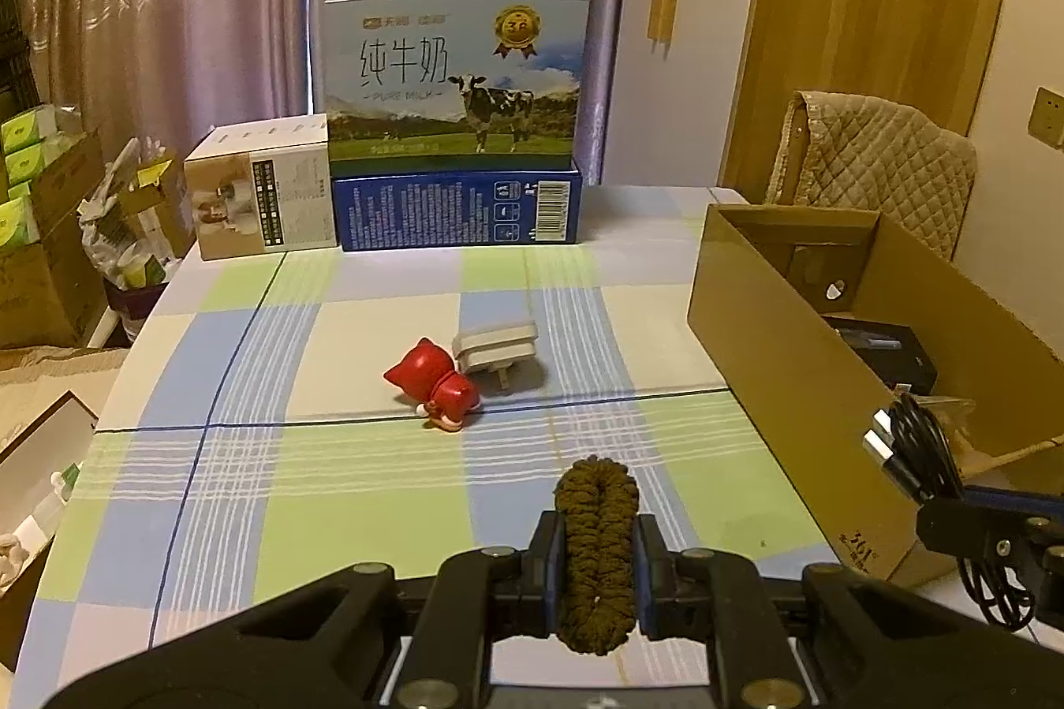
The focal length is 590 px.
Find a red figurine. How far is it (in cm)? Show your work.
Pixel: (427, 373)
Endpoints: (406, 354), (464, 416)
Apparent size = sqrt((464 - 406)^2 + (416 - 354)^2) = 85 px
True size ≈ 6.4 cm
Depth = focal length * true size / apparent size = 590 * 6.4 / 85 = 44.4 cm
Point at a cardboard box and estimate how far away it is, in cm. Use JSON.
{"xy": [497, 206], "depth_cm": 61.9}
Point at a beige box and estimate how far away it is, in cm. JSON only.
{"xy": [260, 192], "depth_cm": 54.4}
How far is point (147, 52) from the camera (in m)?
1.054
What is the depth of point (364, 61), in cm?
48.4
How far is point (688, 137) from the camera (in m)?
0.979
